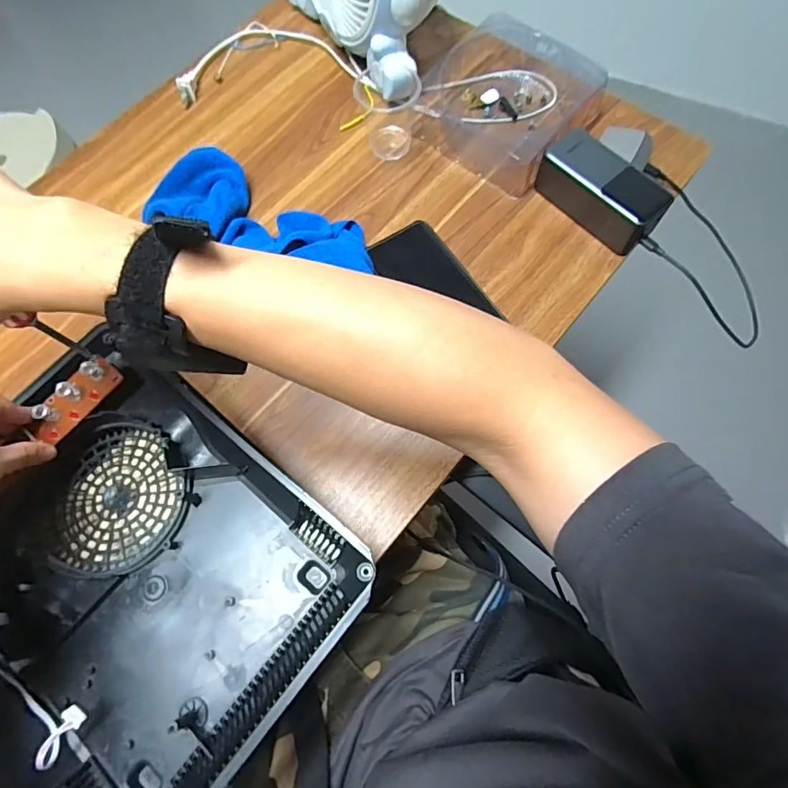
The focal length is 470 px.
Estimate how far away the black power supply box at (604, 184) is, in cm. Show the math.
Edges: (547, 149), (652, 230)
Actual span ≈ 14.1 cm
Span in the image = √((652 − 547)² + (230 − 149)²) = 133 px
Distance = focal length × actual span ÷ span in the image = 470 × 14.1 ÷ 133 = 49.8 cm
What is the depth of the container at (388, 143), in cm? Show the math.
Edges: (370, 142), (411, 142)
Actual span ≈ 4.9 cm
Span in the image = 411 − 370 = 41 px
Distance = focal length × actual span ÷ span in the image = 470 × 4.9 ÷ 41 = 56.2 cm
